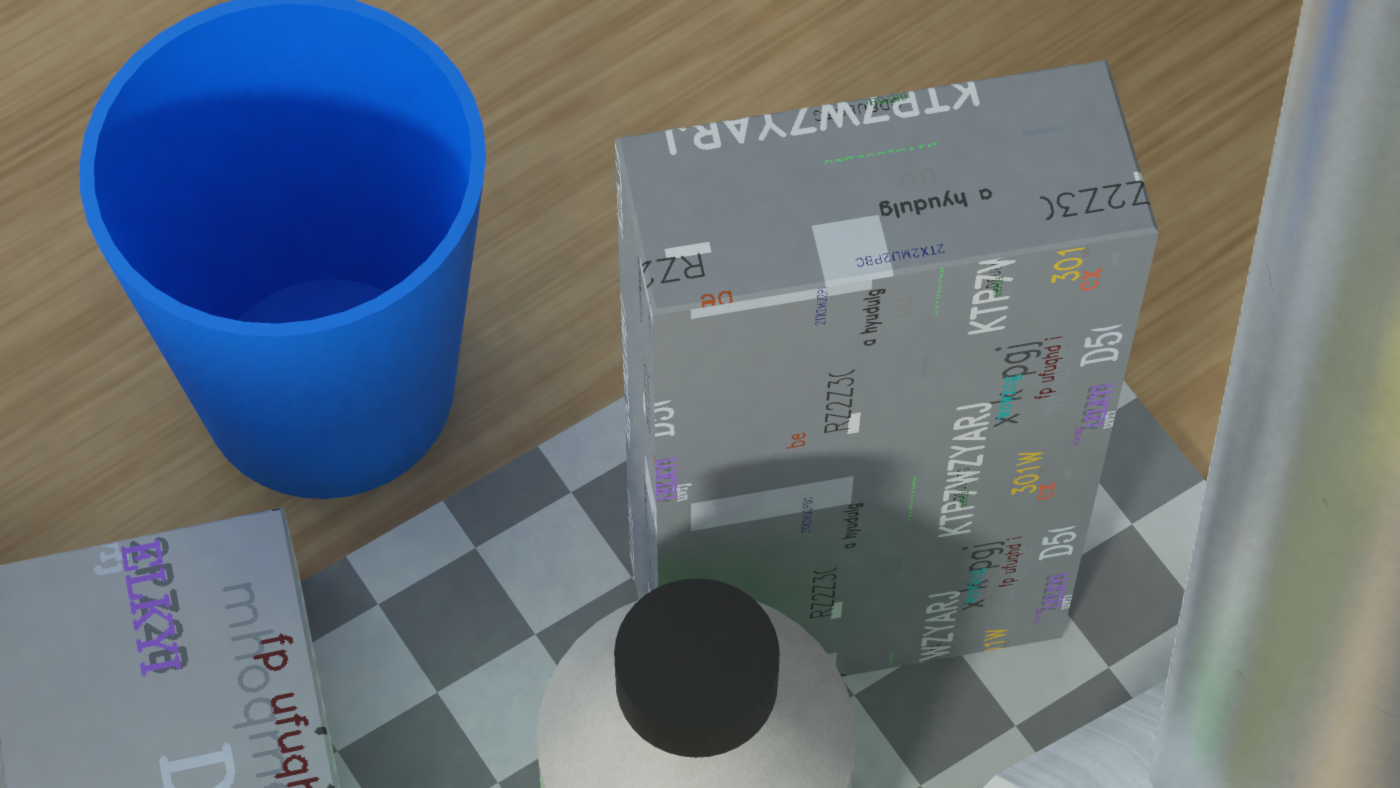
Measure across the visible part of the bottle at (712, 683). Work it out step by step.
Physical size: about 5.6 cm
Opposite edges: (548, 683), (843, 683)
Size in pixels = 843 - 548 = 295 px
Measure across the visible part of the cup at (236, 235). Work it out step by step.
Physical size: about 8.0 cm
Opposite edges: (86, 215), (470, 268)
Size in pixels = sqrt((470 - 86)^2 + (268 - 215)^2) = 388 px
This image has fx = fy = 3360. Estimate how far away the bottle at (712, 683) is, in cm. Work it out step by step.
Depth = focal length * physical size / size in pixels = 3360 * 5.6 / 295 = 63.8 cm
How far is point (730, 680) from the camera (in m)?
0.605
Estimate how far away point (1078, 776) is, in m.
0.575
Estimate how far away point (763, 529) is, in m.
0.667
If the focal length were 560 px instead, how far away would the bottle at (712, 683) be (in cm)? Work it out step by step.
Depth = focal length * physical size / size in pixels = 560 * 5.6 / 295 = 10.6 cm
